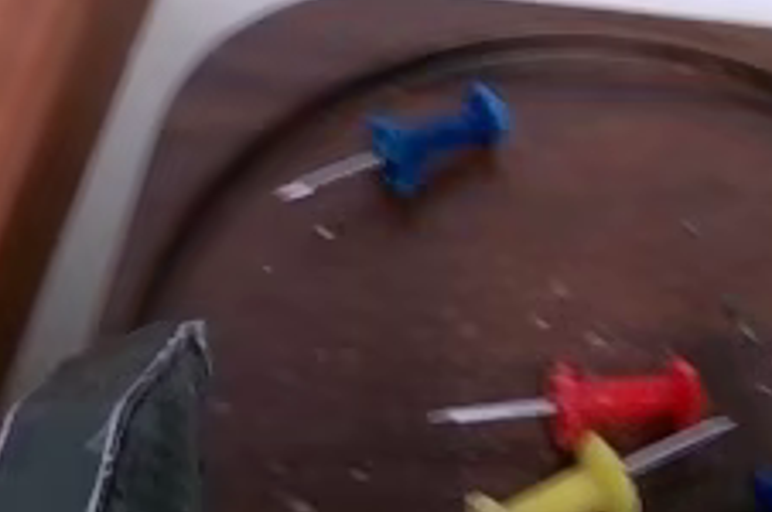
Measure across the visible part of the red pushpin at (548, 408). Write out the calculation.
Real span ~ 2.6 cm
Edge pixels: (428, 415), (708, 399)
Span in pixels = sqrt((708 - 428)**2 + (415 - 399)**2) = 280 px
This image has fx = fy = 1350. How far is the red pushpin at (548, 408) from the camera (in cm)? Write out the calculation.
Depth = focal length * real span / span in pixels = 1350 * 2.6 / 280 = 12.5 cm
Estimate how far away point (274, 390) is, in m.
0.13
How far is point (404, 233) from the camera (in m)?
0.14
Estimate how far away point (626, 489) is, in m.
0.12
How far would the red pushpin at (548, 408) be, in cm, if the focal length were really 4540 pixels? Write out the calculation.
Depth = focal length * real span / span in pixels = 4540 * 2.6 / 280 = 42.2 cm
